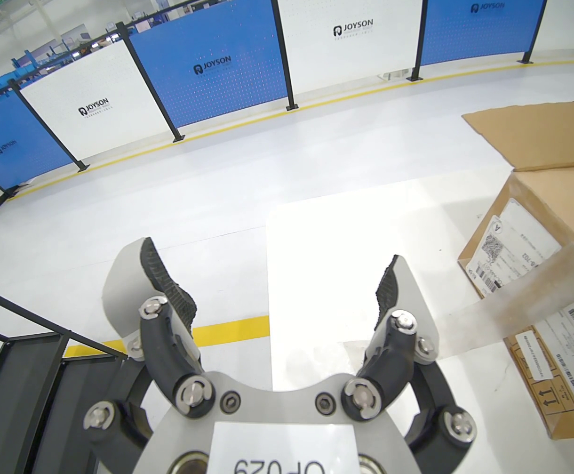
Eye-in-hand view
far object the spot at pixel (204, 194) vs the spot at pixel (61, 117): the spot at pixel (61, 117)
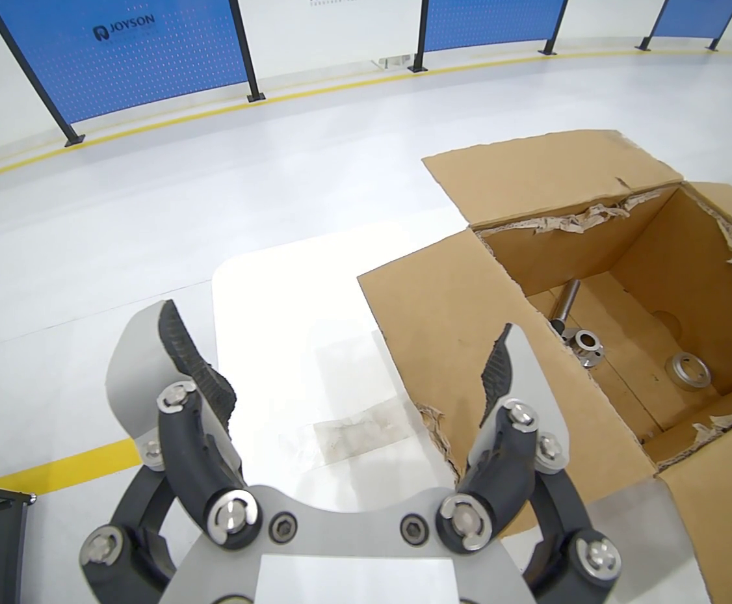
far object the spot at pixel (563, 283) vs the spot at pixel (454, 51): the spot at pixel (454, 51)
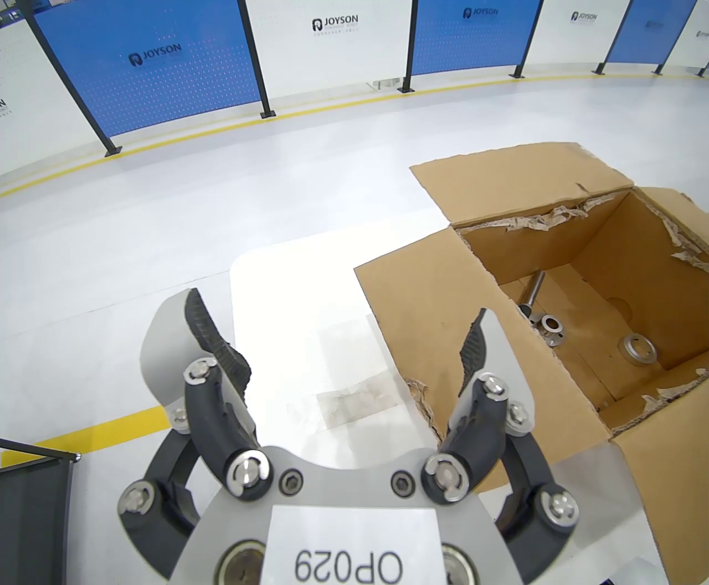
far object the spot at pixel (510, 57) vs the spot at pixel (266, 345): the spot at pixel (510, 57)
